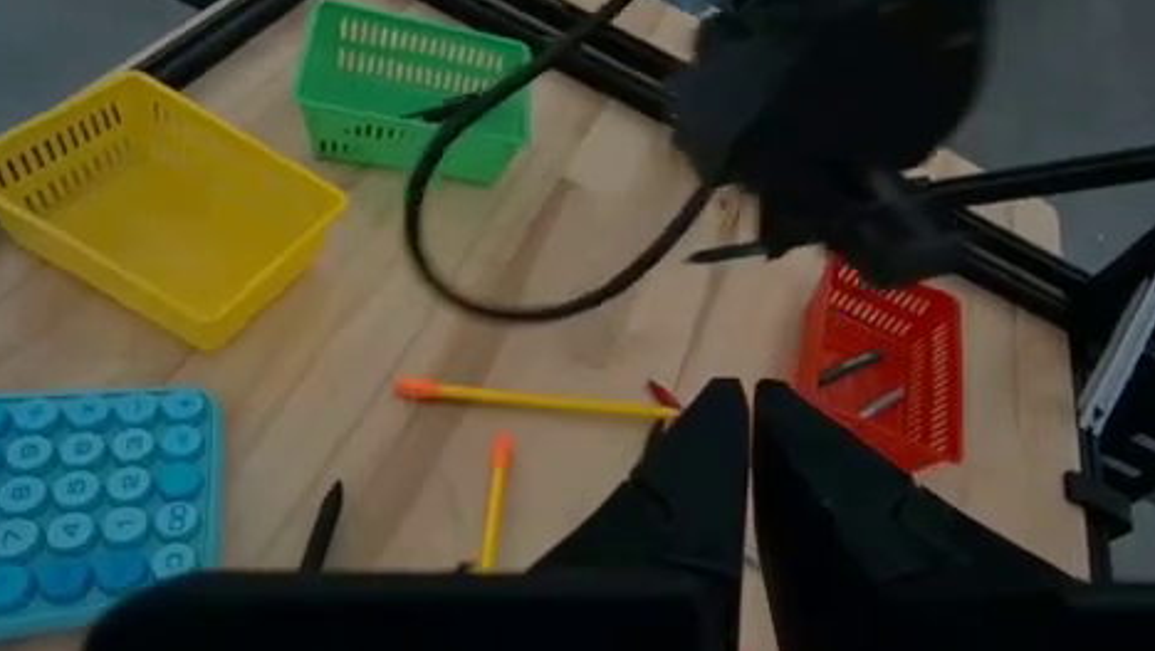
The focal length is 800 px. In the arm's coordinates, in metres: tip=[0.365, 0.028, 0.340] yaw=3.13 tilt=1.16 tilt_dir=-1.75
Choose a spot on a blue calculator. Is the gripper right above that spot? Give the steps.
Blue calculator: at (55, 503)
Spot straight below the gripper: below the image
Offset right in the image ≈ -0.187 m
Offset up in the image ≈ 0.112 m
Image right, in the arm's axes = (cos(yaw), sin(yaw)) = (cos(3.13), sin(3.13)) = (-1.000, 0.012)
Image up, in the arm's axes = (-sin(yaw), cos(yaw)) = (-0.012, -1.000)
Move = offset right × image right + offset up × image up = -0.187 × (-1.000, 0.012) + 0.112 × (-0.012, -1.000) = (0.186, -0.114) m
Target = tip + move = (0.365, 0.028) + (0.186, -0.114) = (0.551, -0.086) m
Length of the move = √(0.186² + (-0.114)²) = 0.218 m
Lined up (within 0.02 m)? 0.218 ≥ 0.02, so no
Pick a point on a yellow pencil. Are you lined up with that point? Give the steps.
Yellow pencil: at (419, 389)
Spot straight below the gripper: below the image
Offset right in the image ≈ -0.053 m
Offset up in the image ≈ 0.218 m
Image right, in the arm's axes = (cos(yaw), sin(yaw)) = (cos(3.13), sin(3.13)) = (-1.000, 0.012)
Image up, in the arm's axes = (-sin(yaw), cos(yaw)) = (-0.012, -1.000)
Move = offset right × image right + offset up × image up = -0.053 × (-1.000, 0.012) + 0.218 × (-0.012, -1.000) = (0.050, -0.219) m
Target = tip + move = (0.365, 0.028) + (0.050, -0.219) = (0.415, -0.191) m
Length of the move = √(0.050² + (-0.219)²) = 0.225 m
Lined up (within 0.02 m)? 0.225 ≥ 0.02, so no
